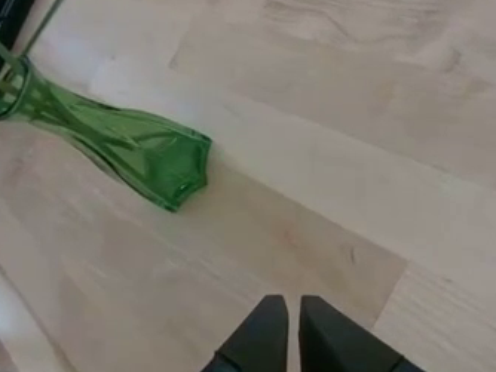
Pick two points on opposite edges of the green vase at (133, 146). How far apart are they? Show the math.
Real span ≈ 12.5 cm
Edges: (19, 89), (207, 183)
Span in pixels = √((207 − 19)² + (183 − 89)²) = 210 px
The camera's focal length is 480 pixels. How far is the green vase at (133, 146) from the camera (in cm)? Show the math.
Depth = focal length × real span / span in pixels = 480 × 12.5 / 210 = 28.6 cm
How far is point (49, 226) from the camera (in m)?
0.431
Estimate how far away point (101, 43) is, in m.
0.455
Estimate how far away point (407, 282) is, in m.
0.230
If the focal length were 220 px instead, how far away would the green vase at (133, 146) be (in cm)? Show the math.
Depth = focal length × real span / span in pixels = 220 × 12.5 / 210 = 13.1 cm
